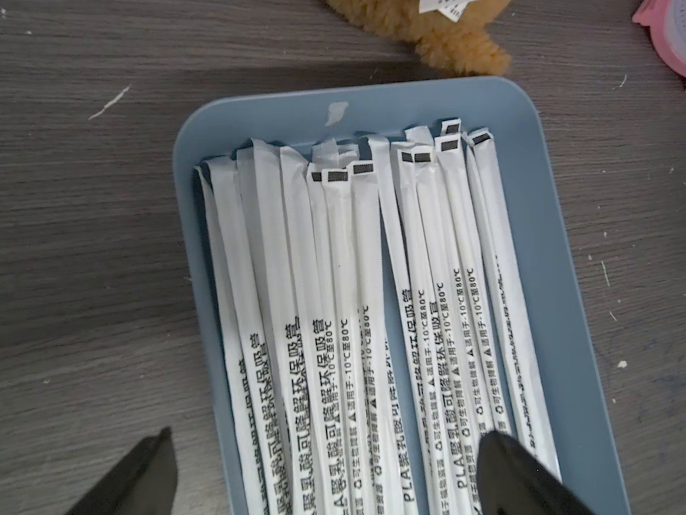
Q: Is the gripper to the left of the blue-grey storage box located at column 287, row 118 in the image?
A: No.
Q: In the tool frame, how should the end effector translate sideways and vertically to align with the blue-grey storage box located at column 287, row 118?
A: Left by 1.4 cm and up by 5.1 cm.
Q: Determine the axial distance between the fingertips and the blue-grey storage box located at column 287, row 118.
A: 12.7 cm.
